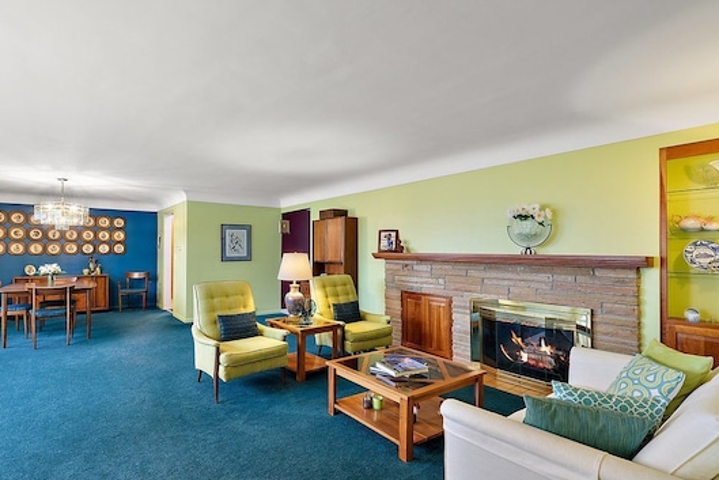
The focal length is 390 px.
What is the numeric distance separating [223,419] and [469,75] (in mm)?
2926

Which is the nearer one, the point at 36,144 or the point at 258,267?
the point at 36,144

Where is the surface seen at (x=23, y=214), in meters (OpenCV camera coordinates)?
(-6.36, -0.48, 6.91)

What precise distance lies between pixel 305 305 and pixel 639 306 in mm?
2957

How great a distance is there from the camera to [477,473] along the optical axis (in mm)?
1573

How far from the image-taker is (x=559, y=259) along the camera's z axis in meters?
3.44

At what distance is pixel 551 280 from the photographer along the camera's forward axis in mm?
3651

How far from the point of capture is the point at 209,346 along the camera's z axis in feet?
10.5

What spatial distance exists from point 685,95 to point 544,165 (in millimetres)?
1132

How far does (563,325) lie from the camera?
3.59 metres

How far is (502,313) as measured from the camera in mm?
4005

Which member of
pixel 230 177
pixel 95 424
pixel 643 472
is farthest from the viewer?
pixel 230 177

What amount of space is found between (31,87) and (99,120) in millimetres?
612

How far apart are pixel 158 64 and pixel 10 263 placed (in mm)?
7269

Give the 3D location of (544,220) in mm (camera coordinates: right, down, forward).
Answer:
(1692, -166, 3712)

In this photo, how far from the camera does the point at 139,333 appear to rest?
5.54 m

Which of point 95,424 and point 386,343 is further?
point 386,343

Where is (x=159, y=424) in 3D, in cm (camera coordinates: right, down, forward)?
(-147, 136, 269)

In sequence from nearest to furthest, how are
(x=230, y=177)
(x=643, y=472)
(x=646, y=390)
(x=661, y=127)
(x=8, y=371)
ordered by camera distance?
(x=643, y=472), (x=646, y=390), (x=661, y=127), (x=8, y=371), (x=230, y=177)

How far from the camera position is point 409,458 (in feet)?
7.68

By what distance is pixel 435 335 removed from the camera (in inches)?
180

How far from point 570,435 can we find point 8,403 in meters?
4.05

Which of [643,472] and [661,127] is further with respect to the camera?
[661,127]
